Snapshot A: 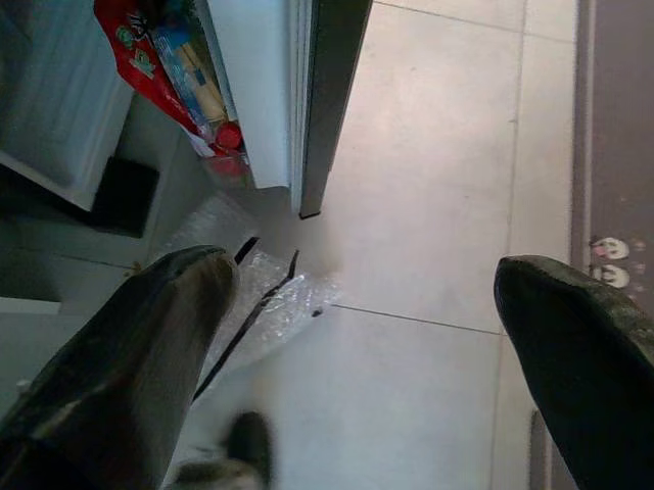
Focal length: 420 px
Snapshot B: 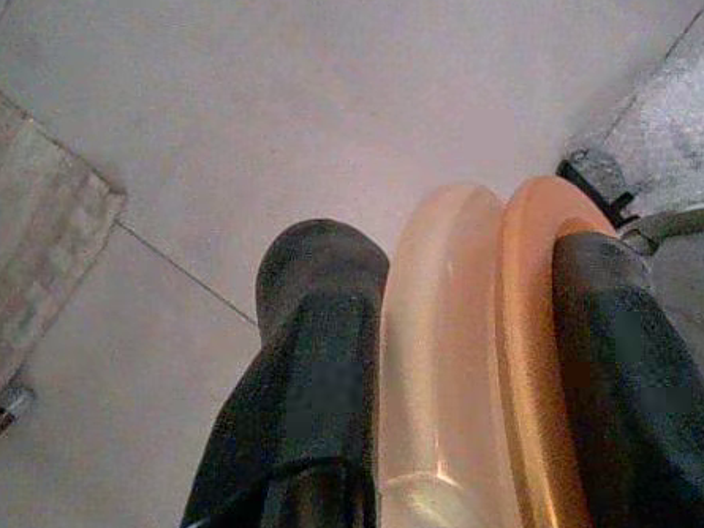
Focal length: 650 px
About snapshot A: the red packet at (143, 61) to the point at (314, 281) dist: 401 mm
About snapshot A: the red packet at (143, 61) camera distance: 380 mm
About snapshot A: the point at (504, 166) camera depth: 774 mm
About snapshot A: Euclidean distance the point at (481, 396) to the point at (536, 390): 662 mm
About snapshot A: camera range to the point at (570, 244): 746 mm
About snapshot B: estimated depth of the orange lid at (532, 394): 71 mm
